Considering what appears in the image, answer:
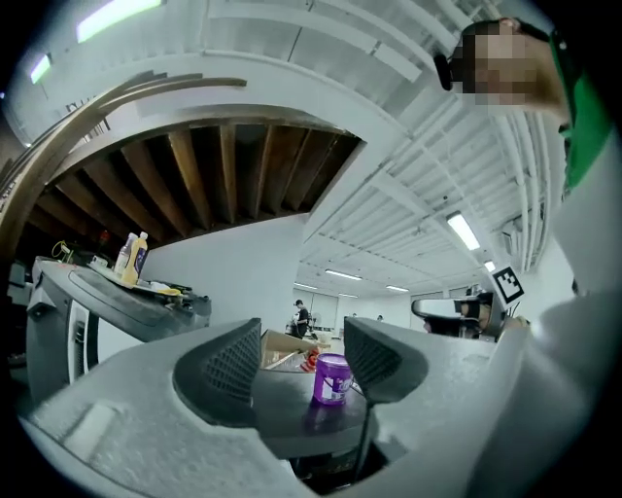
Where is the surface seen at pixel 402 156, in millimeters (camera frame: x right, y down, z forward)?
(758, -735, 948)

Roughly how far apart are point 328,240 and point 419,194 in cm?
185.9

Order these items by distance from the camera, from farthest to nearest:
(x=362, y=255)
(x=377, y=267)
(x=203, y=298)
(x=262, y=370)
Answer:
(x=377, y=267)
(x=362, y=255)
(x=203, y=298)
(x=262, y=370)

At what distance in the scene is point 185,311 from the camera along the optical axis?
462 mm

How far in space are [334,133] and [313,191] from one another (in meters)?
0.880

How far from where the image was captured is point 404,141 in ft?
2.829

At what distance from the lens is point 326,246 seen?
3.345 metres

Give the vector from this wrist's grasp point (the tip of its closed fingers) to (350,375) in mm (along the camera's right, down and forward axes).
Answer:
(154, 440, 338)

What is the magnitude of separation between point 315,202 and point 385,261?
2588 millimetres

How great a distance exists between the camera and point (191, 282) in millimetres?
1318

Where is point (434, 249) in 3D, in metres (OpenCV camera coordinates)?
(2.723, 0.039, 2.591)

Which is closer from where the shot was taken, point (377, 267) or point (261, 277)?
point (261, 277)

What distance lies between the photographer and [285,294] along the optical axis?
5.760 ft

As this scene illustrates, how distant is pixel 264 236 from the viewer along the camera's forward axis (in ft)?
5.984

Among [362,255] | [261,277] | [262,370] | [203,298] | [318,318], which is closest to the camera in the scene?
[262,370]

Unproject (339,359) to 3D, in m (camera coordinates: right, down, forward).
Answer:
(0.138, 0.491, 0.548)

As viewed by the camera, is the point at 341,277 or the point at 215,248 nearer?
the point at 215,248

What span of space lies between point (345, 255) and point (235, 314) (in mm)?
2823

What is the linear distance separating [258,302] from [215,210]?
1125 millimetres

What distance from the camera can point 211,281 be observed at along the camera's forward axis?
4.626 feet

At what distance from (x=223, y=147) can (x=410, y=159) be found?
1.705 meters

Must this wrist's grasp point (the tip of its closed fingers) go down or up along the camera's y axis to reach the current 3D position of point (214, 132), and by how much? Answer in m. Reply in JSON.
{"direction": "up", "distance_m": 0.707}

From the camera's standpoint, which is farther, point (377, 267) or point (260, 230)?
point (377, 267)

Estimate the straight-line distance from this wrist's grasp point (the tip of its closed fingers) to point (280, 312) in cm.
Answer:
175.2

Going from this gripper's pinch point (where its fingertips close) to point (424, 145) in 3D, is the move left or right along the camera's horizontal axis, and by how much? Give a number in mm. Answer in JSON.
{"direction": "right", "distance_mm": 883}

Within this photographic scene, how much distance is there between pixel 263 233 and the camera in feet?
5.993

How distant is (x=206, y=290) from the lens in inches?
53.64
